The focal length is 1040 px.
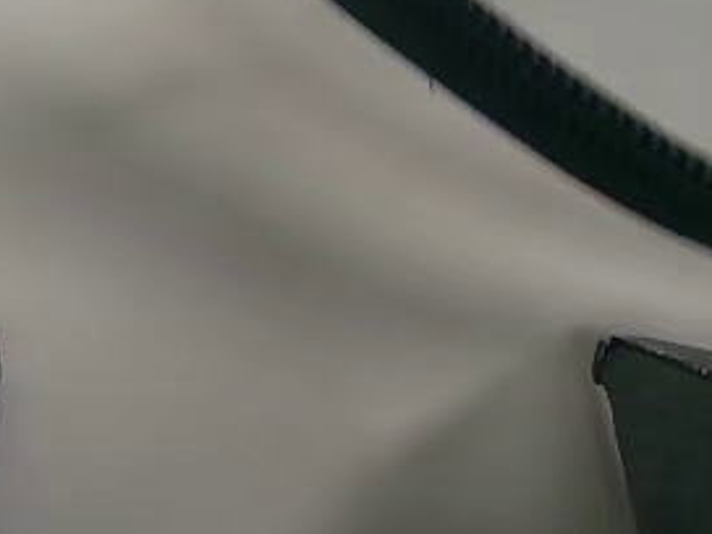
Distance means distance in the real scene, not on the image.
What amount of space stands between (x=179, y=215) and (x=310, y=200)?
0.015m

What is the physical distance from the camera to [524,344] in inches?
4.38

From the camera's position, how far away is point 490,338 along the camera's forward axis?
0.364 ft

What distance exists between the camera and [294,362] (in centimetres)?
10.8

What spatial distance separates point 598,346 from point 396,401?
0.85 inches

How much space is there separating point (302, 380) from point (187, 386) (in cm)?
1.2

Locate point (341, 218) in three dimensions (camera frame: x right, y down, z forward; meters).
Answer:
(-0.002, -0.005, 0.114)

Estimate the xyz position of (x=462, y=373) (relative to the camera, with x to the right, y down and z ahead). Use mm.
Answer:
(11, 11, 110)

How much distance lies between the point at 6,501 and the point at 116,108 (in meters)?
0.048

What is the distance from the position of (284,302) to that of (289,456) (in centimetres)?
1.6

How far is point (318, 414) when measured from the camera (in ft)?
0.348

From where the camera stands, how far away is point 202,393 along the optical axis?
10.5 cm

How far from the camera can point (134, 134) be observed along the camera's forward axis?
0.117 metres

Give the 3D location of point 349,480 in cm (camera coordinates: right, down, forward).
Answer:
(-0.1, 2.1, 10.3)

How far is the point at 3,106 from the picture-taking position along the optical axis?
0.118m

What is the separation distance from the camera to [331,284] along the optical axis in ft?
0.364

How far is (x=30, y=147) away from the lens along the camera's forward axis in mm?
116
